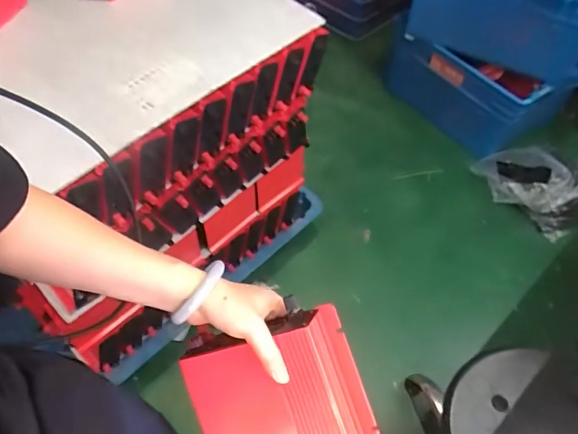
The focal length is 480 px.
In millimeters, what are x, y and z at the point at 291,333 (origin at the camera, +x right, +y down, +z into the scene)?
(1, 109, 458)

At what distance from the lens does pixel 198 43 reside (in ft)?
3.26

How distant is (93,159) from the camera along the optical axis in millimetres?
699

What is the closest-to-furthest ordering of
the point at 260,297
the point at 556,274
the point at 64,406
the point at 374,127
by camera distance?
the point at 64,406 → the point at 260,297 → the point at 556,274 → the point at 374,127

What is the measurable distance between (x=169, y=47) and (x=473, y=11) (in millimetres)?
931

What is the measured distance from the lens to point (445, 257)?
155.7 centimetres

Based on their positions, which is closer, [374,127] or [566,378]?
[566,378]

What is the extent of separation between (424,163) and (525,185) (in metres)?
0.30

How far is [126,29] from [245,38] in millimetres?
249

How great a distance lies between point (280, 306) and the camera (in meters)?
0.50

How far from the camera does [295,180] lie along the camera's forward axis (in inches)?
48.93

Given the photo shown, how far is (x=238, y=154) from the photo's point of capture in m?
1.00

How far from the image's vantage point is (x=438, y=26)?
1540mm

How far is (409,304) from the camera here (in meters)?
1.47

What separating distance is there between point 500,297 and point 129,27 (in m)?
1.23

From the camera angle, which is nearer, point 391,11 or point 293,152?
point 293,152

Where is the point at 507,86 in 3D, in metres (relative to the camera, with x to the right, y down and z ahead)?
(0.662, -0.401, 1.540)

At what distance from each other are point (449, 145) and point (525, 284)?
48.8cm

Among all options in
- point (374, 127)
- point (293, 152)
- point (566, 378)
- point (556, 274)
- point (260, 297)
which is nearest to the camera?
point (260, 297)

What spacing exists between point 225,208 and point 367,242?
0.64 metres

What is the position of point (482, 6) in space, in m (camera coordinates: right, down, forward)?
(0.545, -0.596, 1.416)

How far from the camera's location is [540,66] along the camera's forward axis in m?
1.47

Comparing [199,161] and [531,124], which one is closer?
[199,161]
